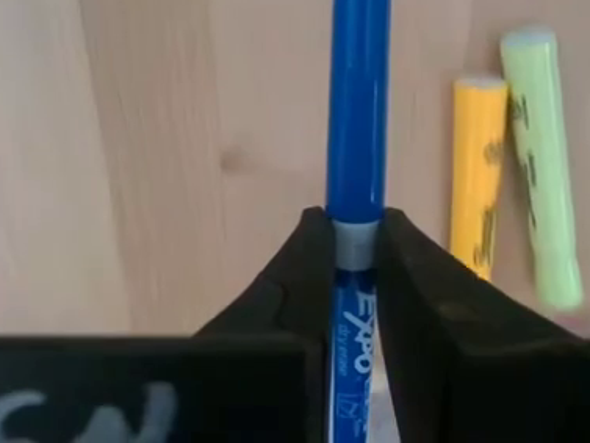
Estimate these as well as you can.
Prompt: Suppose the camera faces due south. Is the blue marker at pixel 360,30 on the east or west side of the yellow marker at pixel 479,91? Format: JSON
Response: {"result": "east"}

Prompt: Would the left-right distance between the yellow marker at pixel 479,91 and the blue marker at pixel 360,30 start shrinking if the yellow marker at pixel 479,91 rolled toward the left of the picture? Format: JSON
Response: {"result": "yes"}

